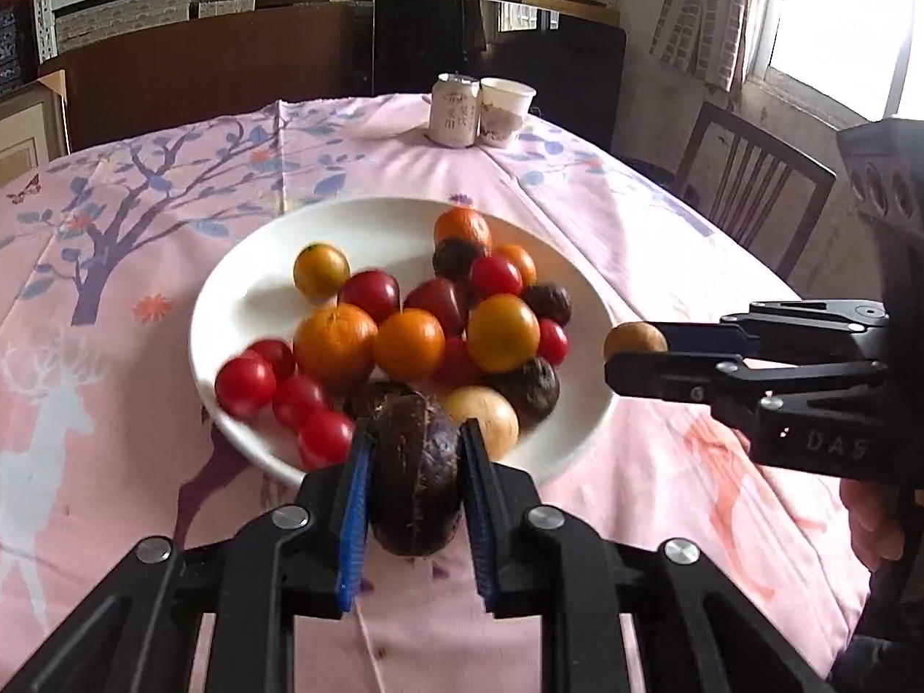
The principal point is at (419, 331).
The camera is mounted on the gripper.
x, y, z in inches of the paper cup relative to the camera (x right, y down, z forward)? [4.5, -11.3, 20.5]
